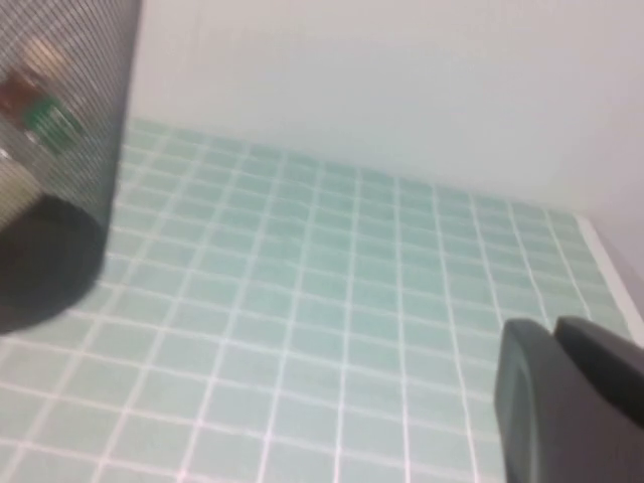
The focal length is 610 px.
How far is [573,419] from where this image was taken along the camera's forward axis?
0.262 feet

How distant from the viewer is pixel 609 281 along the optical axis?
0.661 m

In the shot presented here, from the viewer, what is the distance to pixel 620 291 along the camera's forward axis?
2.132 feet

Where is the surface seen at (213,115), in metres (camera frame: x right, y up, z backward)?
(-0.129, 0.169, -0.743)

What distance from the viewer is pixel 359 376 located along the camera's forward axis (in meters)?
0.479

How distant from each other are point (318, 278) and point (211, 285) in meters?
0.100

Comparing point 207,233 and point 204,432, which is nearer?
point 204,432

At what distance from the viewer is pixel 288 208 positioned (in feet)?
2.135

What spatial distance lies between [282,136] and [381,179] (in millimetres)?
133

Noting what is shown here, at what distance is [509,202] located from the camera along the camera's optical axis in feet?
2.492

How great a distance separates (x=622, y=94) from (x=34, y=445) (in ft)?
2.117

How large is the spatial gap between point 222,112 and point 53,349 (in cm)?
39.0

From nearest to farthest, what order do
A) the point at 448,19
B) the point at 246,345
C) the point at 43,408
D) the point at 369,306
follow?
the point at 43,408 → the point at 246,345 → the point at 369,306 → the point at 448,19

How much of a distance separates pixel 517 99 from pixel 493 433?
1.275ft

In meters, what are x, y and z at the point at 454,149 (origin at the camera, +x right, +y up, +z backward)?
(0.160, 0.125, -0.729)

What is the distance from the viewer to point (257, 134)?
75.0cm

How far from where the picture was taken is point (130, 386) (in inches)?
16.88

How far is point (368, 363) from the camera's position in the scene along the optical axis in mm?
493

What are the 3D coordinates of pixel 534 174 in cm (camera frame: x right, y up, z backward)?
(25.7, 9.6, -73.6)

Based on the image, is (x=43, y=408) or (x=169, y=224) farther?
(x=169, y=224)

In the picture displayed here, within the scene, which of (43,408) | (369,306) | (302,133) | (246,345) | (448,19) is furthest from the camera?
(302,133)

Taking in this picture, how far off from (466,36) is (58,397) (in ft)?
1.705

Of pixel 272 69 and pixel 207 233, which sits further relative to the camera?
pixel 272 69
